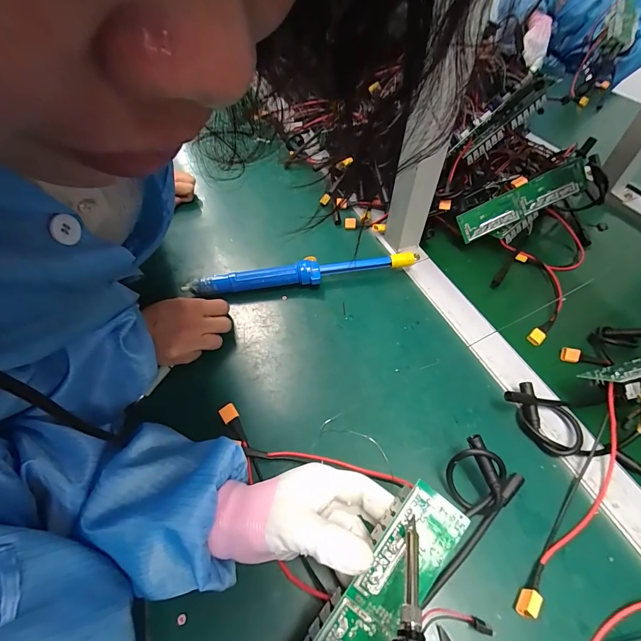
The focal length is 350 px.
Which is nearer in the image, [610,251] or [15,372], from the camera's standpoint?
[15,372]

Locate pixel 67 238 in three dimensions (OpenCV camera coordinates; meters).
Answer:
(-0.168, -0.054, 0.233)

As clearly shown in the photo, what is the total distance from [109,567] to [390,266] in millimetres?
438

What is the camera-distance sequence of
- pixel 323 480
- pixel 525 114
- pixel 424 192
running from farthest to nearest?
pixel 525 114 → pixel 424 192 → pixel 323 480

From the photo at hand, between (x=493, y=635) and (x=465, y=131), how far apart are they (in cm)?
56.1

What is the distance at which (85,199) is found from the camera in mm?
244

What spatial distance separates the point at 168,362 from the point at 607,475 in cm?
46.3

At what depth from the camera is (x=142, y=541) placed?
0.774 feet

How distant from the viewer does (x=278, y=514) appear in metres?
0.247

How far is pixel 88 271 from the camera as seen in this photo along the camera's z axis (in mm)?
239

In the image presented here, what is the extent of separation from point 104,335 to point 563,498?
0.472m

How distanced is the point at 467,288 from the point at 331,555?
42.4 cm

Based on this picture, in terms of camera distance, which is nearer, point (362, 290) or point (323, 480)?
point (323, 480)

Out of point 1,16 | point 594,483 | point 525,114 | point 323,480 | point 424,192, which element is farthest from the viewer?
point 525,114

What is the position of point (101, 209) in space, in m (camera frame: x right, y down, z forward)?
(-0.160, -0.081, 0.256)

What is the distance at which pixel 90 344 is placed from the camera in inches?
13.44

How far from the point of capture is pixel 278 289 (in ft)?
1.604

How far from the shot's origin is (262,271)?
0.480 m

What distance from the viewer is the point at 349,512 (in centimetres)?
28.8

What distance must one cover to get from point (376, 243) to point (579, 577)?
46.0 centimetres

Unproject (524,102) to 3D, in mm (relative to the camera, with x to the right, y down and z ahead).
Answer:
(307, -328, 527)

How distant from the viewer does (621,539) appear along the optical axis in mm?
310

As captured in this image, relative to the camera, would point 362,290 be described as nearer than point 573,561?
No
